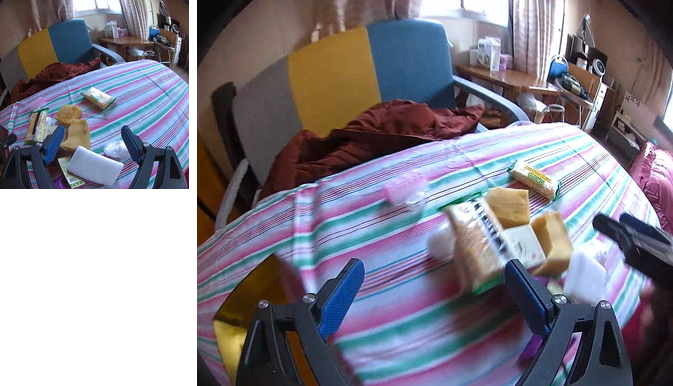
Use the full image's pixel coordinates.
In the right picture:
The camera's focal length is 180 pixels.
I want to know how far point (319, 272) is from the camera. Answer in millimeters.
217 mm
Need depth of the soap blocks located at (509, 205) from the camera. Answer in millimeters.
243 mm
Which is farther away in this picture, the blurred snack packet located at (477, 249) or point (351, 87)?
point (351, 87)
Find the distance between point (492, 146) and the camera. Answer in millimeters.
371 mm
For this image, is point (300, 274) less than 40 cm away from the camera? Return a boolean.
true
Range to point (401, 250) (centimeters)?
23.6 cm
